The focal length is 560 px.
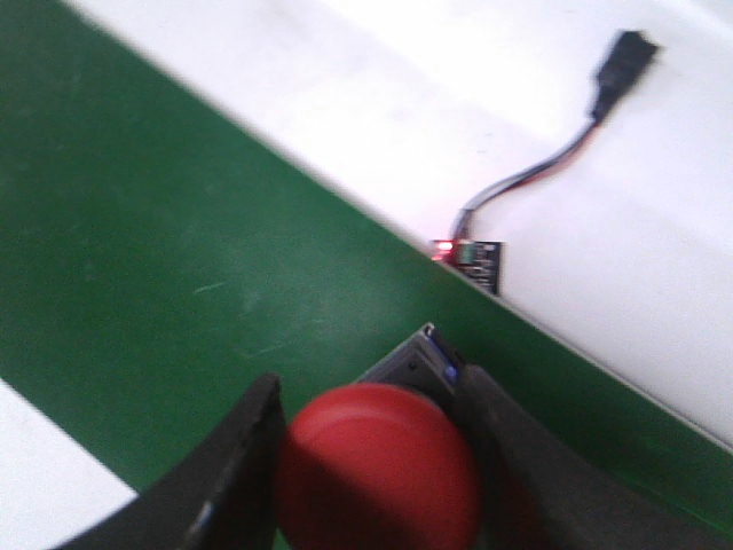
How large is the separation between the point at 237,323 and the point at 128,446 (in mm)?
64

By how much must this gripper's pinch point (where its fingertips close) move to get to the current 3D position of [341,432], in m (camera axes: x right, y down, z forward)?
(-0.005, -0.004, -0.026)

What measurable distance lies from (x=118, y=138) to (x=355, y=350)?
4.80 inches

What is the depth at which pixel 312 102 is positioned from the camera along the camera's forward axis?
282 mm

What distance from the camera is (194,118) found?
0.698ft

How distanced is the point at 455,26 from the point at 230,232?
14.7 centimetres

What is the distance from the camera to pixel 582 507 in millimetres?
67

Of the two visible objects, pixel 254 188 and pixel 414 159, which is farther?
pixel 414 159

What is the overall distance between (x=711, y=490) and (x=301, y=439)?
0.523 ft

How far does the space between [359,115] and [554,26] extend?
98 mm

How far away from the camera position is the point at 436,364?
0.135 metres

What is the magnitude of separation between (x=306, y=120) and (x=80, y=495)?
0.750 feet

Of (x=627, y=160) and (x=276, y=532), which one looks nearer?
(x=276, y=532)

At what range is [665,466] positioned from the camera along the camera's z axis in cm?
18.7

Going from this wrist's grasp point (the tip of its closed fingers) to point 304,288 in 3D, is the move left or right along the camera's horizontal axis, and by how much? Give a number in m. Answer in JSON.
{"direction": "left", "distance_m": 0.025}

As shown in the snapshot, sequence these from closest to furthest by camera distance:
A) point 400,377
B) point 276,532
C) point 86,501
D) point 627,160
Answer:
point 276,532 < point 400,377 < point 627,160 < point 86,501

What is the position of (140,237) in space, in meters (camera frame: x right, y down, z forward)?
(-0.088, -0.010, 0.216)

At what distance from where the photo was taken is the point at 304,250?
0.684 feet

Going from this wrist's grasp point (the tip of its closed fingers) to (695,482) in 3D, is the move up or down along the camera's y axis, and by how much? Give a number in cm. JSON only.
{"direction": "down", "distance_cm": 4.0}

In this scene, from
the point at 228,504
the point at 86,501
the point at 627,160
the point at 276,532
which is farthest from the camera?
the point at 86,501

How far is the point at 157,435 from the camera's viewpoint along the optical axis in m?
0.217

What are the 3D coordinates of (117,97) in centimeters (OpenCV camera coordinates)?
(-9.7, -6.3, 21.7)

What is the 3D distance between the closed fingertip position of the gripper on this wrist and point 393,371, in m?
0.022

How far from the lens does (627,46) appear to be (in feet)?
0.794

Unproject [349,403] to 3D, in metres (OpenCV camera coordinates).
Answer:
(-0.003, 0.023, 0.094)

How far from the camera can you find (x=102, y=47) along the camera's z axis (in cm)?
21.8

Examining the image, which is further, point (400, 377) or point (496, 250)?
point (496, 250)
